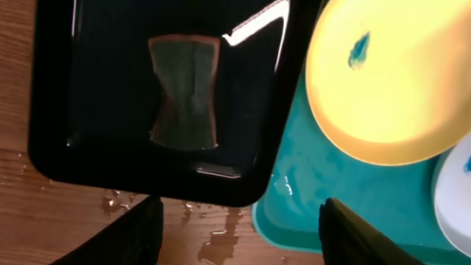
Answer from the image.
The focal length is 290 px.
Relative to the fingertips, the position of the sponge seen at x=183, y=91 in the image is higher.
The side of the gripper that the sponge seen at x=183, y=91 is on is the left.
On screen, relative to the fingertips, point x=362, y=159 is higher.
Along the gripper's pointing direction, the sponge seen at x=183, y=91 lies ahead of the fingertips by 13.5 centimetres.
